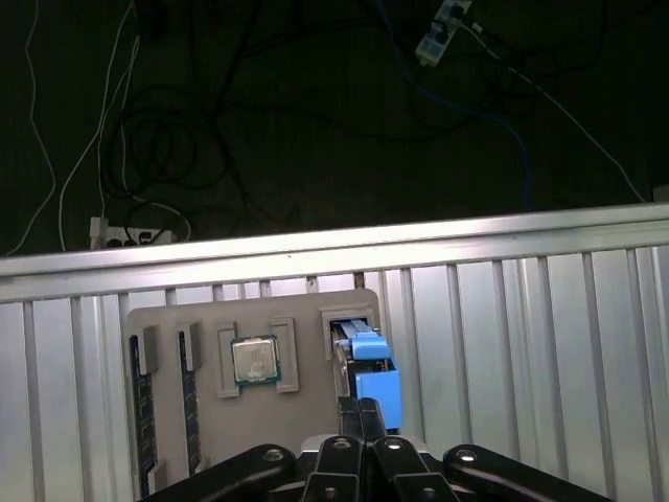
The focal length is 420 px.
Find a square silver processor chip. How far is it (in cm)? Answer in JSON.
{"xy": [254, 361], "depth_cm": 32.5}
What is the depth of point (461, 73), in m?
1.203
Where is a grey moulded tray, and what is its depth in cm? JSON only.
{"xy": [303, 314], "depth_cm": 34.0}
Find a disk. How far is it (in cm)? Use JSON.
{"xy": [373, 375], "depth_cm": 19.0}
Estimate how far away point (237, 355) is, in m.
0.325
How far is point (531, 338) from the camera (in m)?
0.352
